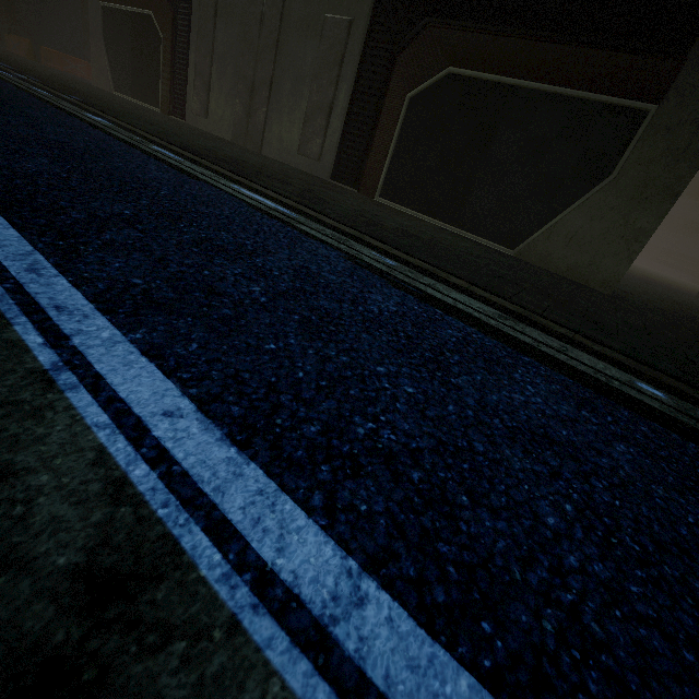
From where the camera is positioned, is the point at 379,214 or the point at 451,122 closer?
the point at 379,214

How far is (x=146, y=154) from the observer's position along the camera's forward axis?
557cm

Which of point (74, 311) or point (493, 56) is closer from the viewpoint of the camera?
point (74, 311)

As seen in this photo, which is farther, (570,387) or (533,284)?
(533,284)

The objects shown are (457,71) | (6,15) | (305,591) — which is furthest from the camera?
(6,15)

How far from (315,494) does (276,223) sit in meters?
3.74

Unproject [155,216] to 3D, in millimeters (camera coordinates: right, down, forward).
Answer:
(-1705, -1167, 3074)

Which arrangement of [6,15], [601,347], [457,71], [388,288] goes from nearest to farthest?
[388,288], [601,347], [457,71], [6,15]

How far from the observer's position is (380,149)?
9.55m

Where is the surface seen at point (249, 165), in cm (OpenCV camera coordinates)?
(-230, -423, 803)

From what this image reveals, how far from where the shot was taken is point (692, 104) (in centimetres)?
609

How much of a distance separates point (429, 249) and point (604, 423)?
3.94 m

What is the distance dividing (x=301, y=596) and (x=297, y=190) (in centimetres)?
709

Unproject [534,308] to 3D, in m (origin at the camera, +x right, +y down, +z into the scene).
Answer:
(2.23, -0.49, 4.20)

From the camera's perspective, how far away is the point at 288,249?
343cm

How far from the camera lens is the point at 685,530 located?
5.11 feet

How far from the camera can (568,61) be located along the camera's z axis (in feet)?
22.6

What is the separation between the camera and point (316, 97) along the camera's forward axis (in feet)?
33.7

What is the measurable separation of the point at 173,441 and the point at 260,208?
13.8 ft

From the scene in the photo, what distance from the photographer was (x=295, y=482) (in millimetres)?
1164

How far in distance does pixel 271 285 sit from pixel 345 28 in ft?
34.5

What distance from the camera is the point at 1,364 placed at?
1.22 m

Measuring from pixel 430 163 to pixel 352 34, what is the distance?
4125 mm
